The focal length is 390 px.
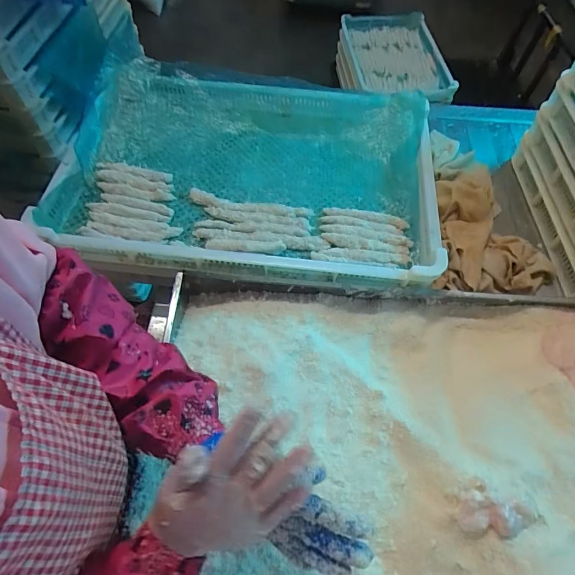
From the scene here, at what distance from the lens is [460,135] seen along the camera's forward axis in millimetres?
866

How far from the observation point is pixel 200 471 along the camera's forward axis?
0.871 ft

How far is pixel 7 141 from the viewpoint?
3.021ft

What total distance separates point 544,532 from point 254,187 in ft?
1.899

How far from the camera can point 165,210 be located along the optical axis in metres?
0.622

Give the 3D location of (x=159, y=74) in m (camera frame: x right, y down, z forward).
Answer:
(-0.244, -0.406, 0.734)

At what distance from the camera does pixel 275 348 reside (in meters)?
0.503

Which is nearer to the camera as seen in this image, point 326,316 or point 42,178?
point 326,316

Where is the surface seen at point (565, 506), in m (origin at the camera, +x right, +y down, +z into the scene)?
(0.280, 0.221, 0.389)

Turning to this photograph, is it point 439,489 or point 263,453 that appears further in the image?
point 439,489

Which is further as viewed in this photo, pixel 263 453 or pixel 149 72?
pixel 149 72

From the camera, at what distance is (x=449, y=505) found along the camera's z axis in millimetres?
398

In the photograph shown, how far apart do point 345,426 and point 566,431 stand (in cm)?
24.4

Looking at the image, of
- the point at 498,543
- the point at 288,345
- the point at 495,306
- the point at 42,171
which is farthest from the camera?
the point at 42,171

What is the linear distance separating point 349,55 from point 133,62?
72.26 inches

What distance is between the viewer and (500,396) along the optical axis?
46.7 centimetres

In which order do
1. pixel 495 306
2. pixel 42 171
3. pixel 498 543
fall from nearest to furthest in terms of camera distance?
pixel 498 543 < pixel 495 306 < pixel 42 171

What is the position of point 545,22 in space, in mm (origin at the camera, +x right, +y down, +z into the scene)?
(1189, -1221, 1776)

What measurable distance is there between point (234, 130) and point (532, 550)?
74.8 cm

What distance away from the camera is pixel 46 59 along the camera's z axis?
90.4cm

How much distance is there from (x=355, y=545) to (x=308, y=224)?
43.0 centimetres

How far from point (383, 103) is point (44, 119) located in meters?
0.769

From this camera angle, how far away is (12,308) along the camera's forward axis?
261 millimetres
